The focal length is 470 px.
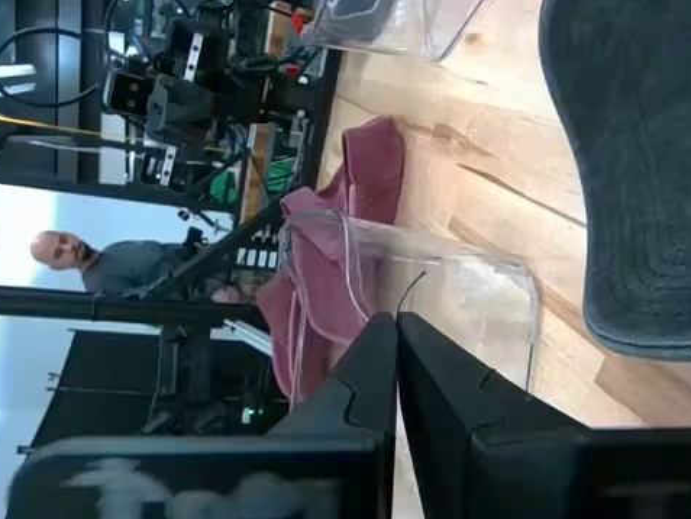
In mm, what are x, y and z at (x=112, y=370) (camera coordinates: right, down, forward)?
(-1627, 775, 3325)

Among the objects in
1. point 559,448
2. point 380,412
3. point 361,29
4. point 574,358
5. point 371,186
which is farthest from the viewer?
point 371,186

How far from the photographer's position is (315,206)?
501 mm

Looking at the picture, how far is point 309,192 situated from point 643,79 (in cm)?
36.9

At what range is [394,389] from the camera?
0.239 feet

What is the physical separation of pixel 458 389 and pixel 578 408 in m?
0.171

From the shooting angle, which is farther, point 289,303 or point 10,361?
point 10,361

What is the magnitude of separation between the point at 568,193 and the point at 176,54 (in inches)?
17.34

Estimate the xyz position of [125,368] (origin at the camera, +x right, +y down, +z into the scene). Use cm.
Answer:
(-154.9, 77.1, 335.2)

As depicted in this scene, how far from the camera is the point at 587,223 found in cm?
20.2

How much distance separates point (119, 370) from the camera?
3334 mm

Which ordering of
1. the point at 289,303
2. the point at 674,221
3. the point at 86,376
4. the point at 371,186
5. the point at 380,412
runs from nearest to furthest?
1. the point at 380,412
2. the point at 674,221
3. the point at 371,186
4. the point at 289,303
5. the point at 86,376

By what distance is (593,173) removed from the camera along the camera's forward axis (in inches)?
7.98

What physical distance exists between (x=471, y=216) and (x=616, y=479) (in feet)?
0.925

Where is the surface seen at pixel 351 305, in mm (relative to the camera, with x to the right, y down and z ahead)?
(6, 46, 478)

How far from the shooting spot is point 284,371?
2.051 feet

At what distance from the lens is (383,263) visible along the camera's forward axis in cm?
42.5

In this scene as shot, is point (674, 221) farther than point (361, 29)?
No

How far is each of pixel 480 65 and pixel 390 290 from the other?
0.193 m

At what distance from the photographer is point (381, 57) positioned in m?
0.500

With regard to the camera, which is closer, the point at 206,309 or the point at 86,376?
the point at 206,309

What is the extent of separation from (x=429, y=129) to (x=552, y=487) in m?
0.361

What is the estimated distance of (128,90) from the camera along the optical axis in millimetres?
508
